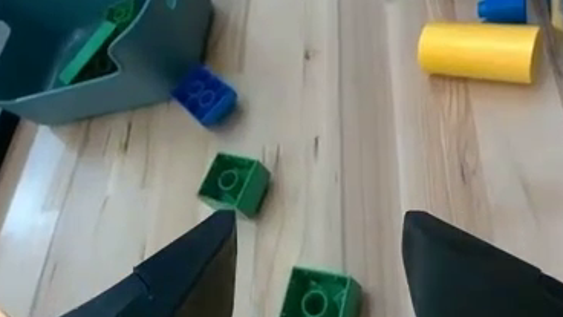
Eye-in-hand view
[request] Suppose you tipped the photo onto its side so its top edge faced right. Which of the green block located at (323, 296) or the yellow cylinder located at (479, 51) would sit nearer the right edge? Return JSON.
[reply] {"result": "the yellow cylinder"}
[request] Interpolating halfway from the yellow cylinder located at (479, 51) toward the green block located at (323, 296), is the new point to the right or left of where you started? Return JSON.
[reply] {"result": "left"}
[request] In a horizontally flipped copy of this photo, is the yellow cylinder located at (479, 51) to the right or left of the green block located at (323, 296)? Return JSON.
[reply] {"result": "left"}
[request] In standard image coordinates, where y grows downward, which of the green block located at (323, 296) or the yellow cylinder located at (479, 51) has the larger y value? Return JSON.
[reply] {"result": "the green block"}
